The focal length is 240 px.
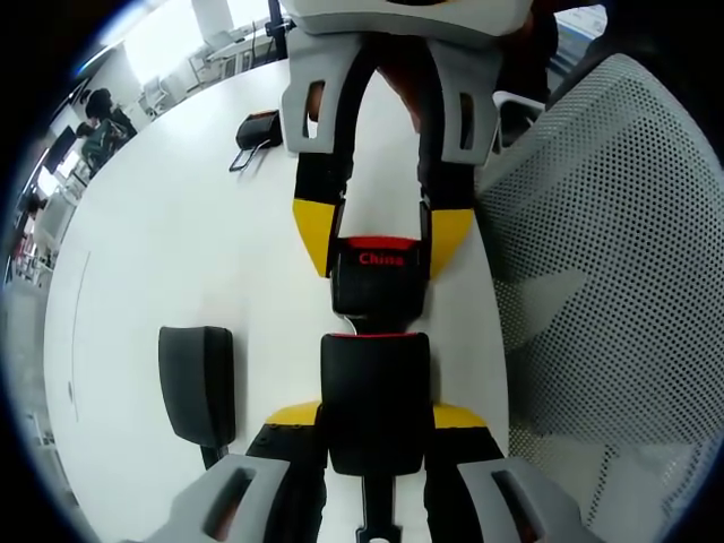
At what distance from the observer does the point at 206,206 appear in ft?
0.559

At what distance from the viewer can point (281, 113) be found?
7.8cm

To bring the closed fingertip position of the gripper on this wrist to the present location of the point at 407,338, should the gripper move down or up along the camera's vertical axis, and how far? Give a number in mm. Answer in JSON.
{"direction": "up", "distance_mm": 36}

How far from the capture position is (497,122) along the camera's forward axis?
0.077 m

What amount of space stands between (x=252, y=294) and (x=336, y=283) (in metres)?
0.066

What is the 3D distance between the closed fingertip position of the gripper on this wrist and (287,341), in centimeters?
6.3

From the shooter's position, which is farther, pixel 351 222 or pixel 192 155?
pixel 192 155

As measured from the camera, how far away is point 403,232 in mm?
155

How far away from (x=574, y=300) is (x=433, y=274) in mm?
91

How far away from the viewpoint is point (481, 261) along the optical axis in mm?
148

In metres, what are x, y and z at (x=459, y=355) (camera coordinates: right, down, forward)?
(0.051, 0.041, 0.130)

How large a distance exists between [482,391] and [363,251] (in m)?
0.107

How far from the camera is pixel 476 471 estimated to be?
0.047 m

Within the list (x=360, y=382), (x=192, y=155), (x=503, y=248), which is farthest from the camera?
(x=192, y=155)

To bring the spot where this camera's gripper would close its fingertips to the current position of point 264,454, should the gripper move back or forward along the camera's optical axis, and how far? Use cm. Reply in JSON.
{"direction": "back", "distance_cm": 5.9}

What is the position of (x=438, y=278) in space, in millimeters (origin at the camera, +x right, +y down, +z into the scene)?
(41, -5, 145)

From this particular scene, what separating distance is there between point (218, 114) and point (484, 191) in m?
0.373

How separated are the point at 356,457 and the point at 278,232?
5.81 inches

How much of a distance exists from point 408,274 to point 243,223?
0.133 m

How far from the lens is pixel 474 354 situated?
130 mm

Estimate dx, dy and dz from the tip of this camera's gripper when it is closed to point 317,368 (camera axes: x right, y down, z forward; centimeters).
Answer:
(-3.5, -1.2, 1.4)

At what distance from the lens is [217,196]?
17.3 cm

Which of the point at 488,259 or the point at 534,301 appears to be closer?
the point at 534,301

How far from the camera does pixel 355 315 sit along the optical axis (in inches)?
4.68

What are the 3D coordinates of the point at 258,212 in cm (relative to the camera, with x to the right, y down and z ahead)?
(-8.8, -5.8, 16.4)

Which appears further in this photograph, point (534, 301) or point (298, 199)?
point (534, 301)

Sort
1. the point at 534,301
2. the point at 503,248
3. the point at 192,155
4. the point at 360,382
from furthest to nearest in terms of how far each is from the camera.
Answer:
the point at 192,155, the point at 503,248, the point at 534,301, the point at 360,382
